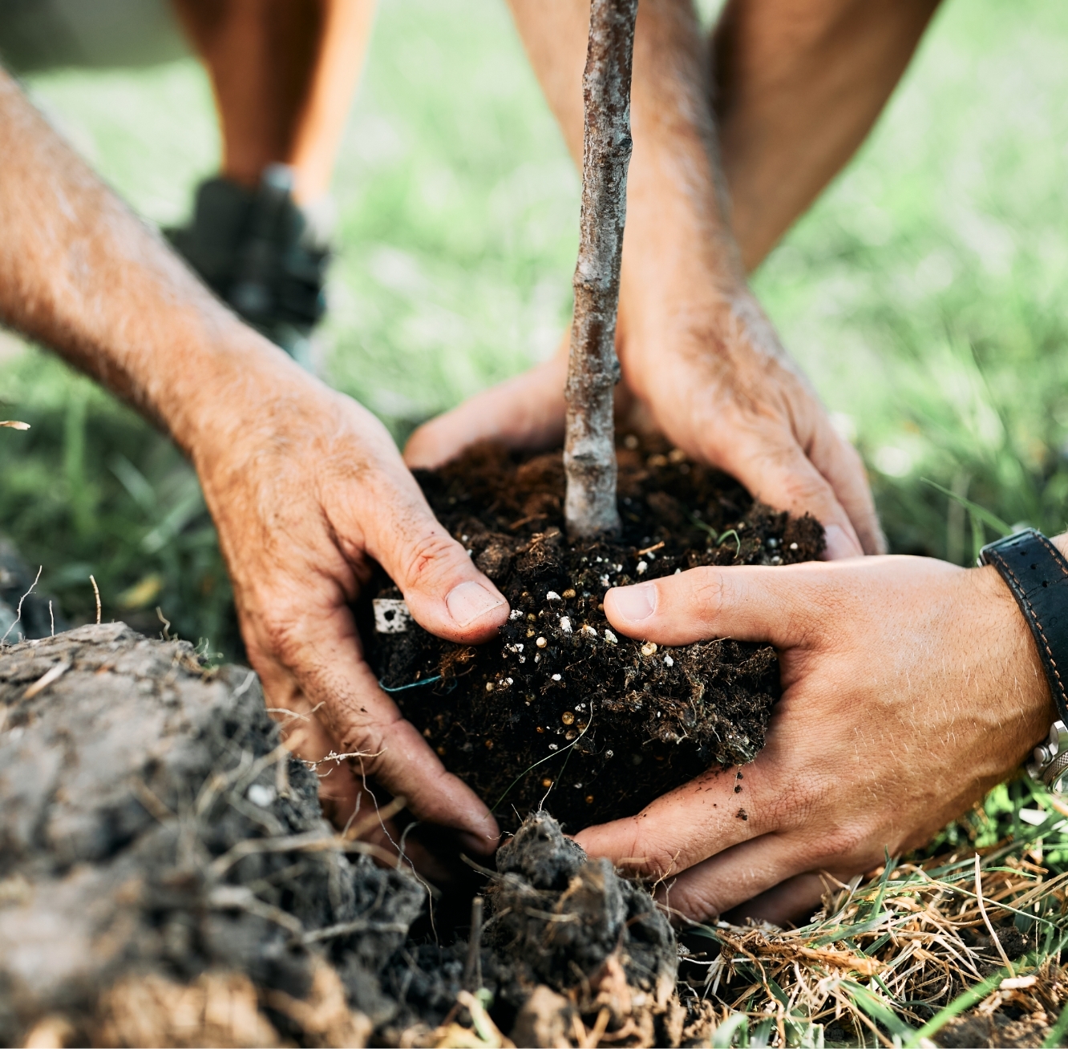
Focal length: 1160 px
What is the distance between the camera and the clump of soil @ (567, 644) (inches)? 13.8
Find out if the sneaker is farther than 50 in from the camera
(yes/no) no
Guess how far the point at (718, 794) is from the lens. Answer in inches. 13.9
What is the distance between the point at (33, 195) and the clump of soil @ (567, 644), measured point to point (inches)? 10.4
